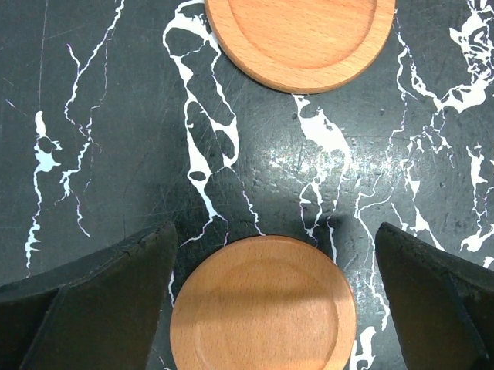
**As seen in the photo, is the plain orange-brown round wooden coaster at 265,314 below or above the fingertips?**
below

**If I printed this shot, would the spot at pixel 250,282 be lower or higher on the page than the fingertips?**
lower

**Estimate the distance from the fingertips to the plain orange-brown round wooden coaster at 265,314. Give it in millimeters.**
44 millimeters

